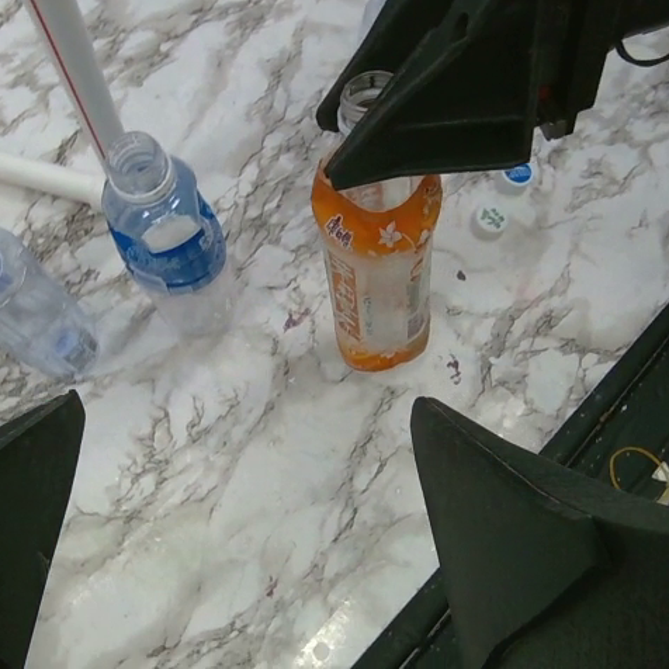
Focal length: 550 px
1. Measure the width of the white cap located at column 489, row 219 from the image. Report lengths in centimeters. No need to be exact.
3 cm
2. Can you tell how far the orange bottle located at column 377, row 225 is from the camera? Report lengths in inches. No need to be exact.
10 in
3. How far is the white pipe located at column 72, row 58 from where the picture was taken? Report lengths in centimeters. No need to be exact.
30 cm
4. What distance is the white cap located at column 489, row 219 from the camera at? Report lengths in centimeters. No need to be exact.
48 cm
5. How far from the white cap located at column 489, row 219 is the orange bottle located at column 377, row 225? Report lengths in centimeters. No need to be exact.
26 cm
